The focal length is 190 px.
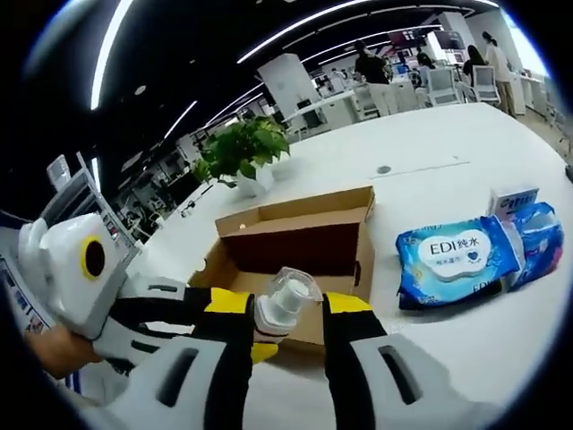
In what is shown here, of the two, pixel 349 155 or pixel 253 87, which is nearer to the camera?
pixel 349 155

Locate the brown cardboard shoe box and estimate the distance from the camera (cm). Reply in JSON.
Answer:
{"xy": [295, 239], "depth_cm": 28.6}

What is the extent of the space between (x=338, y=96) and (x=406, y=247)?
3461 millimetres

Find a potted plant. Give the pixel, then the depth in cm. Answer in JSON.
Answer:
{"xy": [239, 152], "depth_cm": 58.8}

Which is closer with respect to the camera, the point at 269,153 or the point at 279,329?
the point at 279,329

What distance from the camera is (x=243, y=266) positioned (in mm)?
401

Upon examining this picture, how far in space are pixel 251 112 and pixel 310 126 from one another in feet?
6.993

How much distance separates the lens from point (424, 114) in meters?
0.609

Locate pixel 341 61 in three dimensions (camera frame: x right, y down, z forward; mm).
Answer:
(1658, -4626, 4277)

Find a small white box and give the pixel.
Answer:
(509,199)

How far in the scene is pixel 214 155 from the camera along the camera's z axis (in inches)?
21.85

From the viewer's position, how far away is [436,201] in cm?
27.6

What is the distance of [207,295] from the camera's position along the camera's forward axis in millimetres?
133

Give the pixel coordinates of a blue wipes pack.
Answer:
(458,261)

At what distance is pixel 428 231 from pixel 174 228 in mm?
1218

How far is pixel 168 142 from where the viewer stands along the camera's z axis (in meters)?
4.802

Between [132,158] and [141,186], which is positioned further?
[141,186]

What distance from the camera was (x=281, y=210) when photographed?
466mm

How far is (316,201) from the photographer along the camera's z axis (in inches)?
16.26

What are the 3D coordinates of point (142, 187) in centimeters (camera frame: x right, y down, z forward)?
(-448.2, -73.8, 455.3)

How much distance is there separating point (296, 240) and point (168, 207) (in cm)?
545.0
